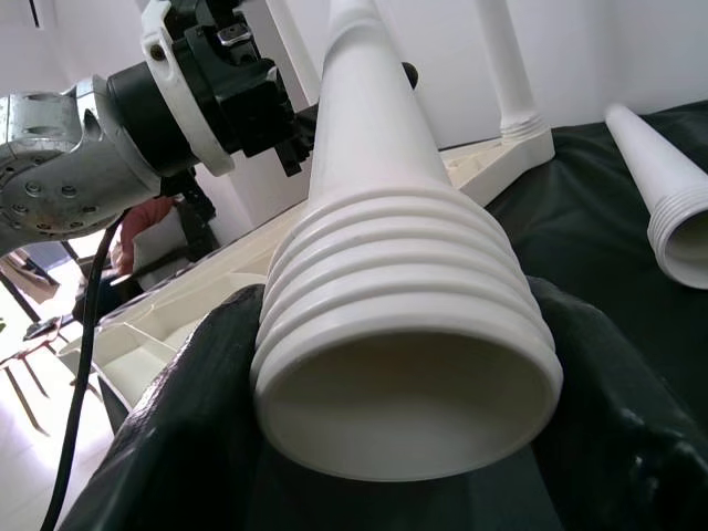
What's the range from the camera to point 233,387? 62 mm
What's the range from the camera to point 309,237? 67 mm
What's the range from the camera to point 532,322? 62 mm
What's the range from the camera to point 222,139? 202 mm
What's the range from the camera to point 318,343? 55 mm
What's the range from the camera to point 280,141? 215 mm
